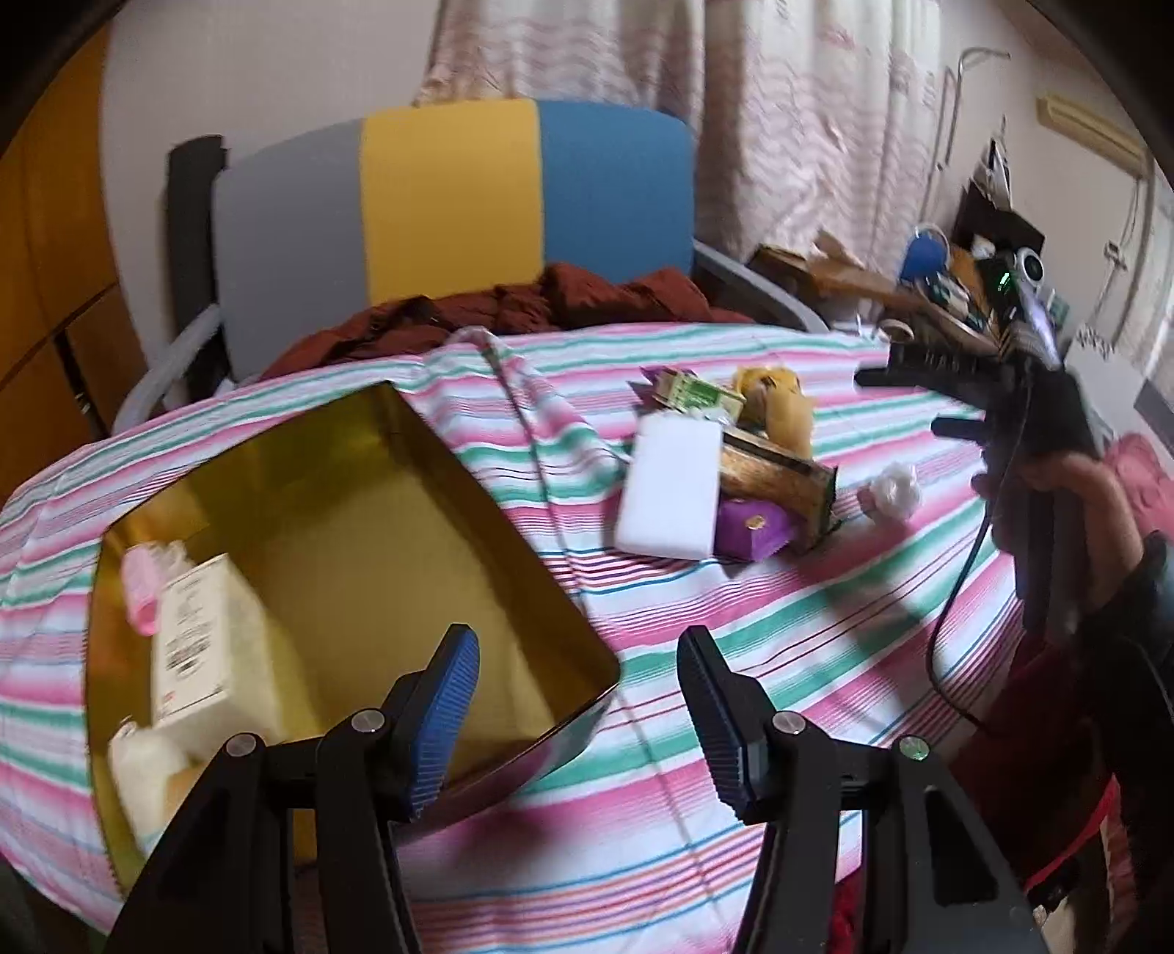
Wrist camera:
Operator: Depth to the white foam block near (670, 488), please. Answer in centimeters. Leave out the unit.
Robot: 27.3
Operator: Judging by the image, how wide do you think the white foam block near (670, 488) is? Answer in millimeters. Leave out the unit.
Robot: 58
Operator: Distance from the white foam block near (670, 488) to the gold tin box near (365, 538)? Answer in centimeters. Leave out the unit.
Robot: 19.8
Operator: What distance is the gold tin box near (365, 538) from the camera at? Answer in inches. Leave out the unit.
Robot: 10.8
